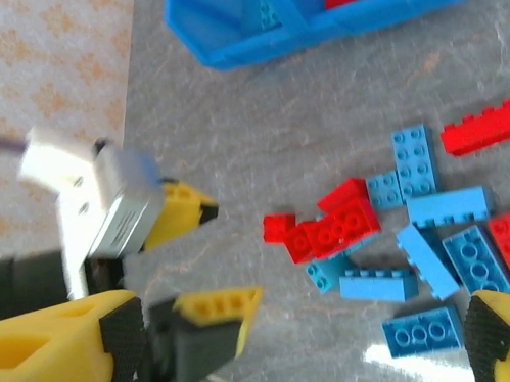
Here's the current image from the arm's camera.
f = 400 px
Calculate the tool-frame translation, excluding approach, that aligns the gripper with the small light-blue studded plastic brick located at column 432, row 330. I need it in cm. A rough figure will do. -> right by 11; down by 20
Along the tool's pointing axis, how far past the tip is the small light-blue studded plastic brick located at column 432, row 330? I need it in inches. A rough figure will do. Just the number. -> 7
